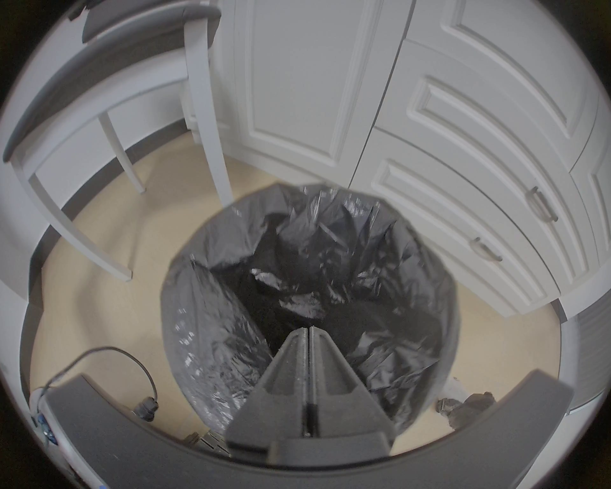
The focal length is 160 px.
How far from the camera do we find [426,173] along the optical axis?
279 mm

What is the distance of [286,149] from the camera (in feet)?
1.411

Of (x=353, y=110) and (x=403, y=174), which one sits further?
(x=403, y=174)

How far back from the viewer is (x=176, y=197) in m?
0.455

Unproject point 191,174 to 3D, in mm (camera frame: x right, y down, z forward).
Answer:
(-431, -265, 524)

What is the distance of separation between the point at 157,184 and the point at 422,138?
0.828 m

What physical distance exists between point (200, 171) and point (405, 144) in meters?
0.665

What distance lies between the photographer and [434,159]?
250mm

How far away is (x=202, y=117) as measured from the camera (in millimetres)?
159

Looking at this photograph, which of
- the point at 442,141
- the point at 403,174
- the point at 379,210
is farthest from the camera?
the point at 403,174

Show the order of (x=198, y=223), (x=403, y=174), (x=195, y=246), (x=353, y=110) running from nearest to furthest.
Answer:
1. (x=195, y=246)
2. (x=353, y=110)
3. (x=403, y=174)
4. (x=198, y=223)

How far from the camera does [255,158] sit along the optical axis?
533 mm

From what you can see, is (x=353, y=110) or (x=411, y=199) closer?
(x=353, y=110)

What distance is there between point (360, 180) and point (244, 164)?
44.4 cm

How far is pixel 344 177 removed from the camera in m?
0.406

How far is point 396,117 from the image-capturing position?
23.7 cm

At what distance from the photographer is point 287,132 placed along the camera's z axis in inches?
15.34

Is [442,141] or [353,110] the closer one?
[442,141]

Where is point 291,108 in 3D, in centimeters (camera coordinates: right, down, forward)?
(-3.4, -32.9, 33.2)

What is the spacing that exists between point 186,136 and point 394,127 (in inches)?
40.45

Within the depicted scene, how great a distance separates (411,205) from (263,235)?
372mm

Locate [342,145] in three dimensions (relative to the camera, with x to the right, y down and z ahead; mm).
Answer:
(88, -228, 343)

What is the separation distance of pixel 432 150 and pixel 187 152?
911 mm
